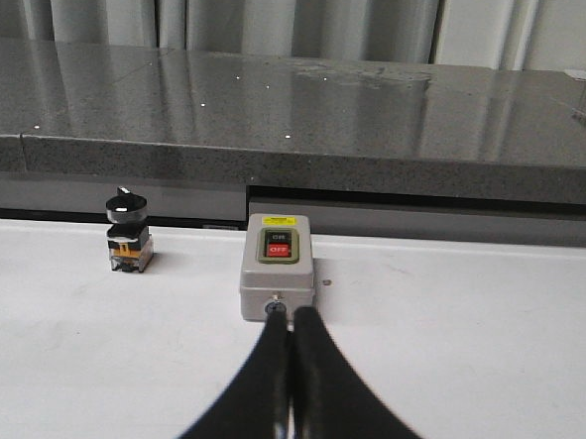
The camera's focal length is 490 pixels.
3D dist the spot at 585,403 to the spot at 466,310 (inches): 4
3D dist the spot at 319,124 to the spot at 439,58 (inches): 23
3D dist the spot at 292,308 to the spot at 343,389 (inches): 12
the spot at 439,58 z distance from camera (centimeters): 104
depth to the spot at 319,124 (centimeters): 58
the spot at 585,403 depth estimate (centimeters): 34
